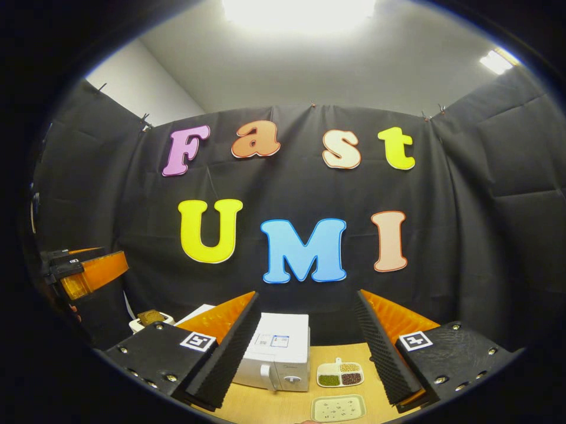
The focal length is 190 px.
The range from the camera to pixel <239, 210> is 766 millimetres.
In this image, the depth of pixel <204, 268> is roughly 737 millimetres.
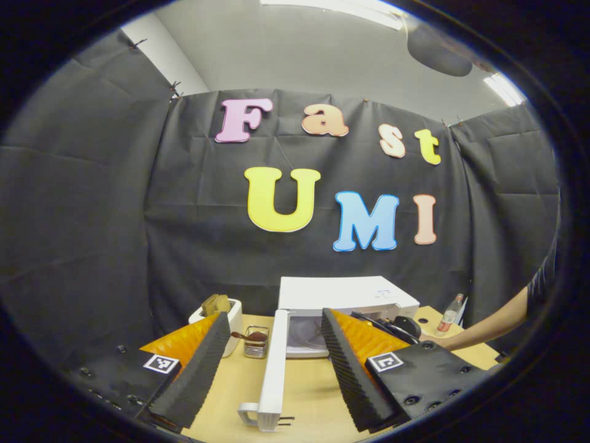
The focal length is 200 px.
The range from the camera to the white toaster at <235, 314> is 558 millimetres.
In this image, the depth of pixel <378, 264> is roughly 930 millimetres.
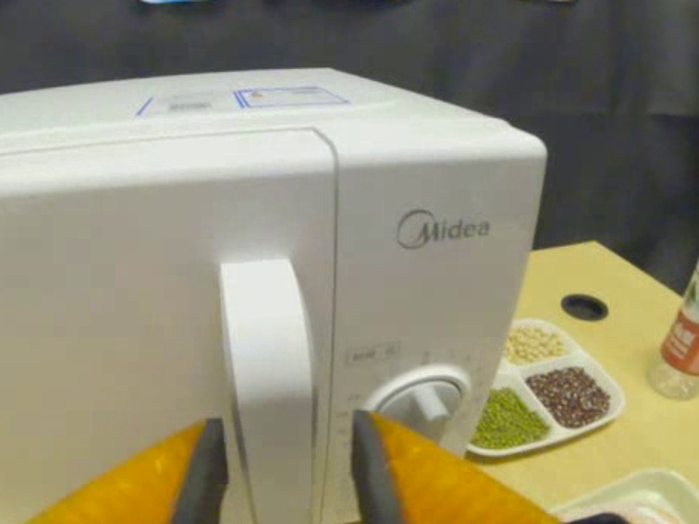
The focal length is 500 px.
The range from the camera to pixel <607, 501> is 285 millimetres.
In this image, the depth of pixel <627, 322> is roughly 493 millimetres.
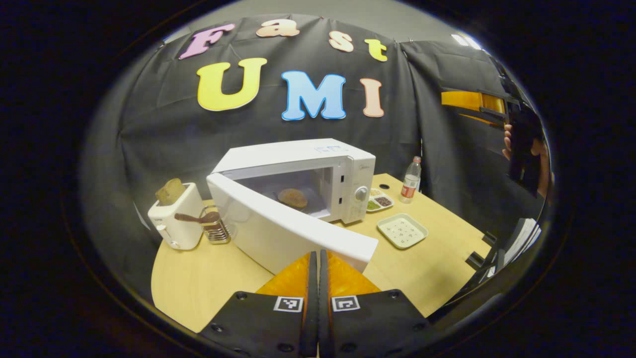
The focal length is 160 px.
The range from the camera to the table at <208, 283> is 259 millimetres.
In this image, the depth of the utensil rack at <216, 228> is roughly 395 millimetres.
